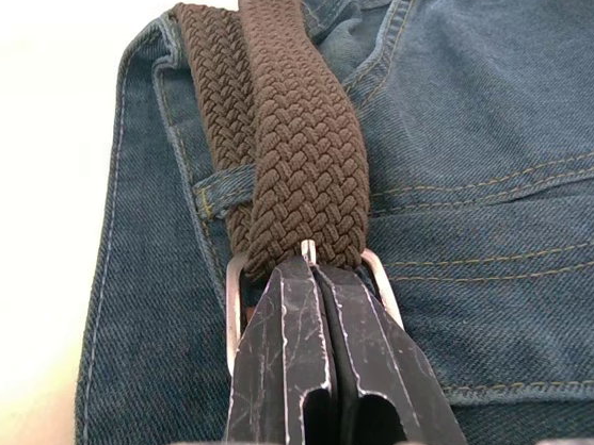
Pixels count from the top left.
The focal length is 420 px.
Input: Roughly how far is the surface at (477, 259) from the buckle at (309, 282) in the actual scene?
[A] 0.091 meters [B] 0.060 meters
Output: B
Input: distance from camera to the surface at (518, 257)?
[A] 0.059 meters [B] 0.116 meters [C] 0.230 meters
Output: B
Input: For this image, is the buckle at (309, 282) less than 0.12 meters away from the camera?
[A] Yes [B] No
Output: A
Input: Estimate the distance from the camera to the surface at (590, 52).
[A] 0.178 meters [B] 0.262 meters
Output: A
